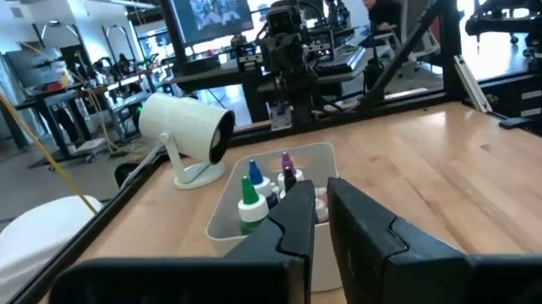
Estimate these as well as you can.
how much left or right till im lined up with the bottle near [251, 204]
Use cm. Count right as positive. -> -5
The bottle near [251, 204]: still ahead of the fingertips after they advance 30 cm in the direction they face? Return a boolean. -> false
